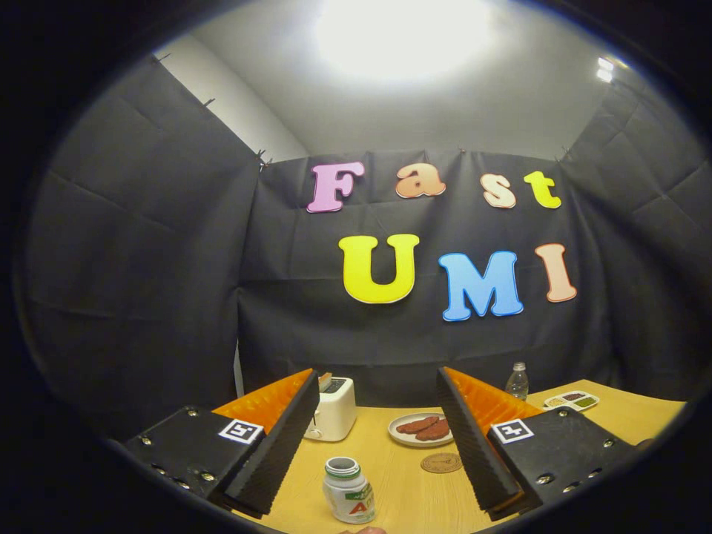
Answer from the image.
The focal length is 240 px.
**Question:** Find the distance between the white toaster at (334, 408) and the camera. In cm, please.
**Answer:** 46.9

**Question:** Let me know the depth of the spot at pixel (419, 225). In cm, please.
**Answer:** 93.3

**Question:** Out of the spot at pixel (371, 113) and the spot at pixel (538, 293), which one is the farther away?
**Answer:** spot at pixel (371, 113)

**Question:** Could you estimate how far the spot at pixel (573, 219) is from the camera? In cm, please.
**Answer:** 78.2

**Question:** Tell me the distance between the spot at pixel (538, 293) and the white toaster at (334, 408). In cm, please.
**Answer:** 86.9

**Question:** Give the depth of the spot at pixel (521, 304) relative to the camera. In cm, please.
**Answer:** 75.2

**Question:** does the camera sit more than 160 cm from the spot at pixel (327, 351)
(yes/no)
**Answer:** No

